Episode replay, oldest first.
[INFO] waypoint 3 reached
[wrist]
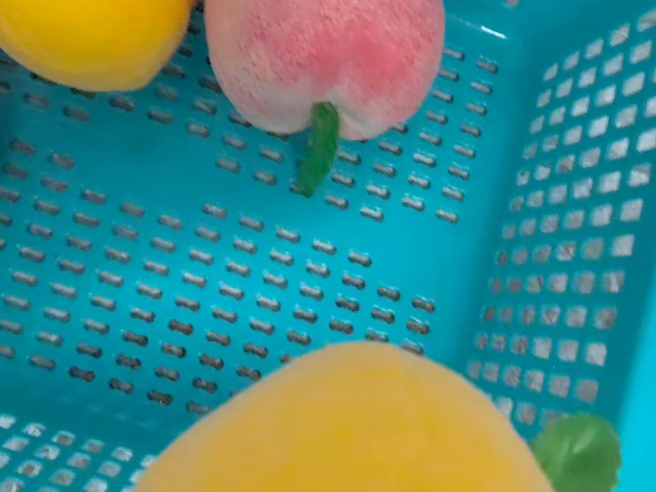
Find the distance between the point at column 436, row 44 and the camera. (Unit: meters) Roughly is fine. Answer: About 0.23 m.
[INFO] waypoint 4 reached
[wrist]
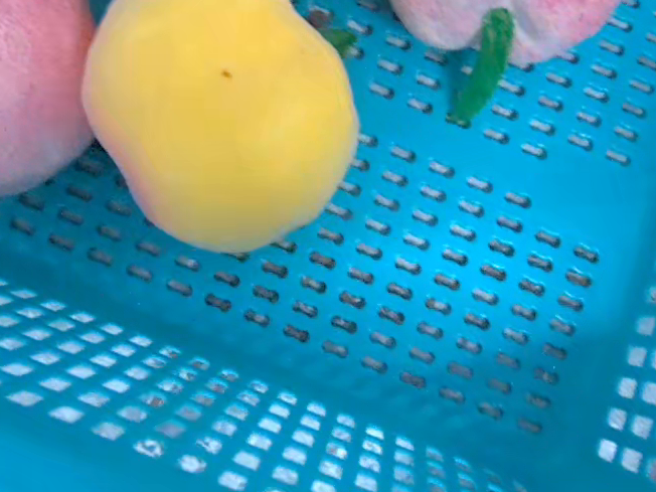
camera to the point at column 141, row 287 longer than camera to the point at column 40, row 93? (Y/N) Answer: Y.
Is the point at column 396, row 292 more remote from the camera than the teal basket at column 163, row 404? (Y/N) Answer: Y.
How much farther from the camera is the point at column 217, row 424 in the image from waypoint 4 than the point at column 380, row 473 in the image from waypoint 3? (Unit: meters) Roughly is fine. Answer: 0.11 m.
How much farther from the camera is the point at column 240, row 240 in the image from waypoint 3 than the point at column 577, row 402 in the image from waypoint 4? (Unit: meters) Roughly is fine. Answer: 0.04 m.
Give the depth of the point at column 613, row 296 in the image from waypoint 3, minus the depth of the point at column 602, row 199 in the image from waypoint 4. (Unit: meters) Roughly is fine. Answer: -0.05 m.
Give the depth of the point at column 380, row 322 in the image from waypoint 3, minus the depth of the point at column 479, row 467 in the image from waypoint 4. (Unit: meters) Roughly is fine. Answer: 0.05 m.
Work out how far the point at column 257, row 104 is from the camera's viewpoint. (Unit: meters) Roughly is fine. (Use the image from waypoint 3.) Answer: About 0.24 m.
